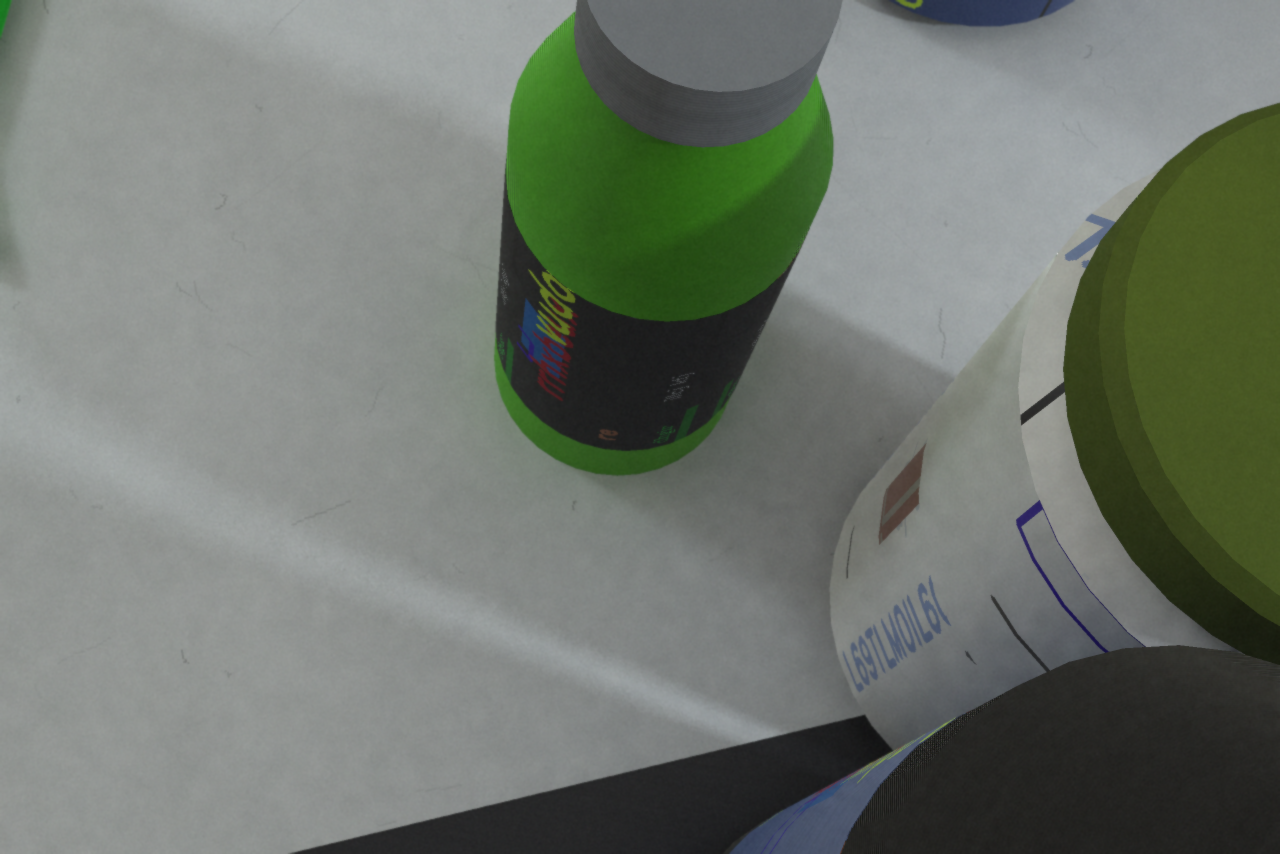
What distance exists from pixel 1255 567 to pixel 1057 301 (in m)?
0.04

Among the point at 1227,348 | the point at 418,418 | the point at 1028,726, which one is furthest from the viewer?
the point at 418,418

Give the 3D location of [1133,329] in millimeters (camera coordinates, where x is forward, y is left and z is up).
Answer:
(176, -52, 10)

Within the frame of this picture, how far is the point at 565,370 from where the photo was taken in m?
0.26

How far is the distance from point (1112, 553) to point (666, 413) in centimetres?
9.8

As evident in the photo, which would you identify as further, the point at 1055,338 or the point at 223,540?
the point at 223,540

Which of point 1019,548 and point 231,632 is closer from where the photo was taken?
point 1019,548

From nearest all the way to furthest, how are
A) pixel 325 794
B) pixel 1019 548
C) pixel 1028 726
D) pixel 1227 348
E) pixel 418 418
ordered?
pixel 1028 726
pixel 1227 348
pixel 1019 548
pixel 325 794
pixel 418 418

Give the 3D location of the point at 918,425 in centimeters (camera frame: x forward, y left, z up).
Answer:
(25.8, -4.3, 0.0)

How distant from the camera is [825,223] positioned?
0.32 m

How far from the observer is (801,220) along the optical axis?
0.726 feet

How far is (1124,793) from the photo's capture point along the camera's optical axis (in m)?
0.13

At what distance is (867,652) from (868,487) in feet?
0.10

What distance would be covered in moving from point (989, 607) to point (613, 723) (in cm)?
9.1

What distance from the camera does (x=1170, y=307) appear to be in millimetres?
177

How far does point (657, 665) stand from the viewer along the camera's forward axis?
11.44 inches

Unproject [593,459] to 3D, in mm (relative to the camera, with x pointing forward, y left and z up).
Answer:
(293, 8, -6)

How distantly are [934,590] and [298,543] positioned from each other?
116mm

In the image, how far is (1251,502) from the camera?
17.1 cm

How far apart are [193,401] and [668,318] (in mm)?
107

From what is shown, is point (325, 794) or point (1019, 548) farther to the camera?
point (325, 794)

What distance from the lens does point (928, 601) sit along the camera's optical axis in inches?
9.28

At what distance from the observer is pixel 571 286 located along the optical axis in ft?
0.75
